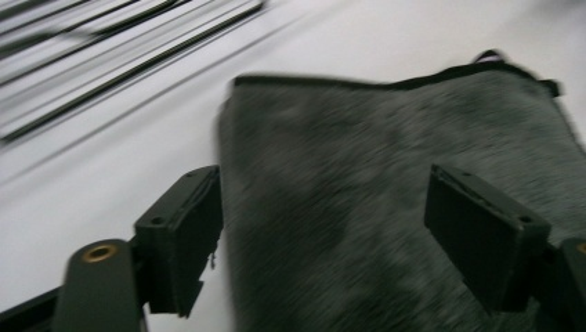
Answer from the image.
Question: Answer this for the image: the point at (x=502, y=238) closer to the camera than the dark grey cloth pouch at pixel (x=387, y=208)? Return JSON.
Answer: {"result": true}

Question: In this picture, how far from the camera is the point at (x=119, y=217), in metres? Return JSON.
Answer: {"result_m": 0.158}

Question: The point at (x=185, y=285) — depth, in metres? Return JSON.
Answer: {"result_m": 0.070}

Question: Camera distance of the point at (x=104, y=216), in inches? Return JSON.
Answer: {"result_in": 6.2}

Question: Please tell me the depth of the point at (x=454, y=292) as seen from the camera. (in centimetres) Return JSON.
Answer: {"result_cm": 13.5}

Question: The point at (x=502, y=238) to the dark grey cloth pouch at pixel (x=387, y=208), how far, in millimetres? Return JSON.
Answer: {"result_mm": 94}

